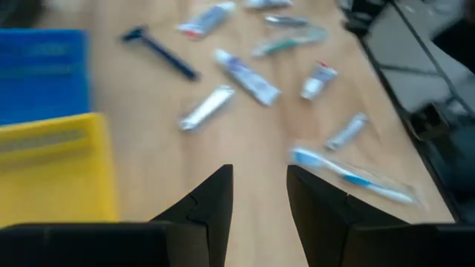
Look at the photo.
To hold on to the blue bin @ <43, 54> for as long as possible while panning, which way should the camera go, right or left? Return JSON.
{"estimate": "left"}
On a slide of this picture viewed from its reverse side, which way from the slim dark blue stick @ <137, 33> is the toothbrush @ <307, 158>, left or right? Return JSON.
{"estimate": "left"}
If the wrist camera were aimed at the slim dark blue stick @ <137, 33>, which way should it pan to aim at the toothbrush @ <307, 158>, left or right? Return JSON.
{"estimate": "right"}
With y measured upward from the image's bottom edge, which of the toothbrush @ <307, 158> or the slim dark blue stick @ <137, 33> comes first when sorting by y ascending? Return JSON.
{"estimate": "the toothbrush"}
